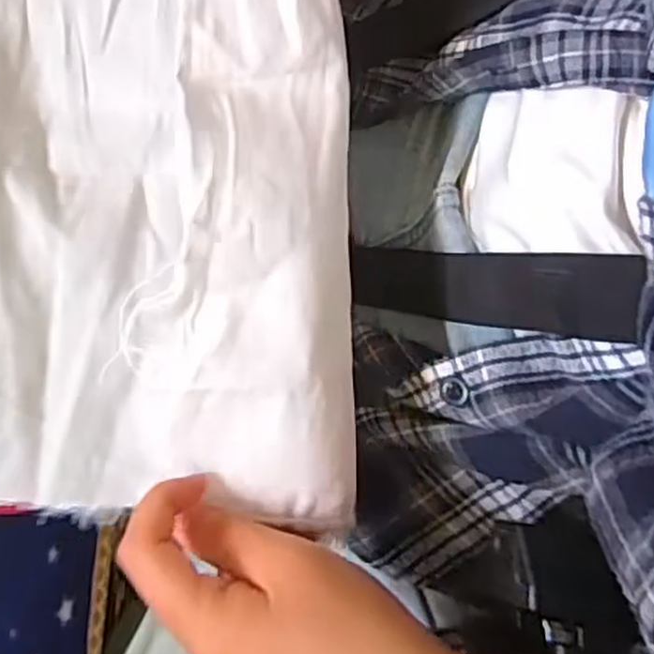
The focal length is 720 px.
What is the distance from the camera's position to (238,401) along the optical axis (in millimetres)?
293

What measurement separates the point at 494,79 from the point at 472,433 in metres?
0.16

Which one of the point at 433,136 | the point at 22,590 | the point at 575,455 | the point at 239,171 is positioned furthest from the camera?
the point at 22,590

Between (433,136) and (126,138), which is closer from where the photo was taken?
(126,138)

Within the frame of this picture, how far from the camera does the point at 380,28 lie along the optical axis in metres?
0.39

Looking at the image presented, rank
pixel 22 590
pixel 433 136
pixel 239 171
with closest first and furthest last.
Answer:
pixel 239 171 → pixel 433 136 → pixel 22 590

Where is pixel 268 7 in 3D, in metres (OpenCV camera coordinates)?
(-0.024, -0.135, 0.285)

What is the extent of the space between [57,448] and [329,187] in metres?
0.17

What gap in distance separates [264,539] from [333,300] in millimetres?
93

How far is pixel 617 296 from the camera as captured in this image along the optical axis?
0.28m

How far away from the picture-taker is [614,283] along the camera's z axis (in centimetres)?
28.1

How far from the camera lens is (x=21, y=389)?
1.073 feet

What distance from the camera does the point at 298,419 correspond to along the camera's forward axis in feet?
0.98

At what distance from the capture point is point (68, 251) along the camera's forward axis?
0.33 m

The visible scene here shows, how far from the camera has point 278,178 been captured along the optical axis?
0.928ft

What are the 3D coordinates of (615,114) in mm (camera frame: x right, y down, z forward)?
(110, -84, 288)

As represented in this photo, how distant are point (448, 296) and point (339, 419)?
0.08 metres

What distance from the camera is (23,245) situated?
0.32 metres

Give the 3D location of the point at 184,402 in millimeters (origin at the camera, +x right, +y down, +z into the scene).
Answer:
(-58, 28, 291)

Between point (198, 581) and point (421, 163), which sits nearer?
point (198, 581)

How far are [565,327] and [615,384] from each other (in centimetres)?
2.5

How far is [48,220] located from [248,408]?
5.27 inches
